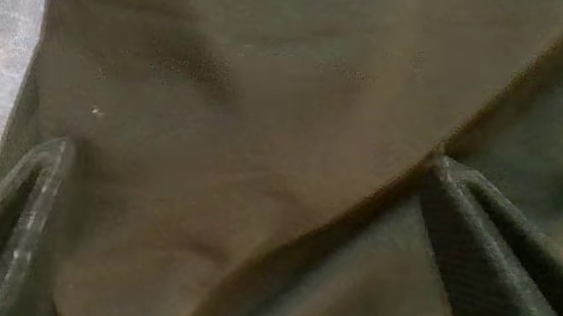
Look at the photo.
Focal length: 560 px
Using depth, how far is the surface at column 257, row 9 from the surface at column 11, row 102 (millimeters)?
approximately 76 mm
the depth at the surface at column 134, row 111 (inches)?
approximately 4 in
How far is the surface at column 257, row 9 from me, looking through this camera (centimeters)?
approximately 10 cm
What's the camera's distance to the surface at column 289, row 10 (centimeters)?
approximately 10 cm
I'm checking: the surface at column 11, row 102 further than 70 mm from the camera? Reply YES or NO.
YES
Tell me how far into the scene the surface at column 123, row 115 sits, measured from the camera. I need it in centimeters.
approximately 10 cm
